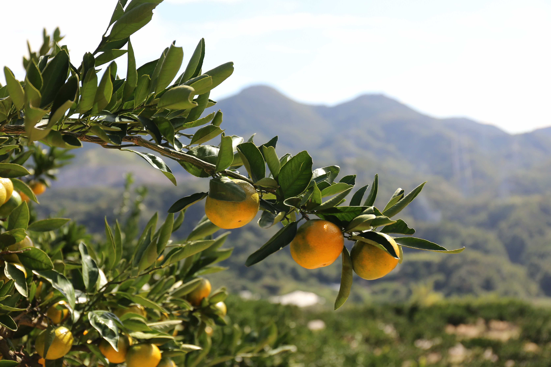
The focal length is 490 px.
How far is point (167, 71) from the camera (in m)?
0.581
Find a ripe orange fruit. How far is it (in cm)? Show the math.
Pixel: (233, 208)
Endpoints: (209, 219), (258, 197)
Span in the image = √((258 - 209)² + (219 - 197)²) = 54 px
Actual span ≈ 6.4 cm
Distance from the camera = focal length · actual span / span in the image = 490 · 6.4 / 54 = 58.1 cm
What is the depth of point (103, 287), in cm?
80.2
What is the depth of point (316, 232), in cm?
58.2
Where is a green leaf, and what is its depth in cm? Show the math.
Pixel: (424, 245)
Endpoints: (394, 239), (464, 249)
Span in the image = √((464 - 394)² + (249 - 239)²) = 71 px
Actual span ≈ 8.4 cm
Distance from the camera = focal length · actual span / span in the image = 490 · 8.4 / 71 = 58.0 cm
